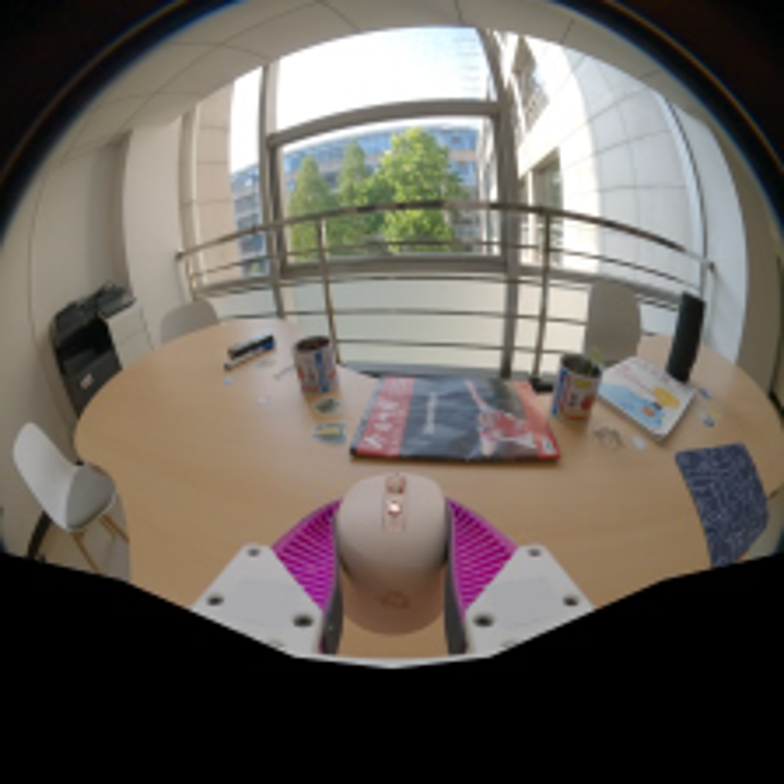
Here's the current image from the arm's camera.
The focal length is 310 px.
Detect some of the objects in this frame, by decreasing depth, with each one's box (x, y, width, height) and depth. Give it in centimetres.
- white chair: [161, 301, 56, 42], 132.9 cm
- white chair: [584, 280, 56, 88], 110.1 cm
- tin can: [294, 336, 46, 60], 50.9 cm
- red and black magazine: [350, 378, 210, 84], 45.5 cm
- small green packet: [312, 424, 34, 20], 44.6 cm
- tin can: [550, 354, 52, 66], 37.7 cm

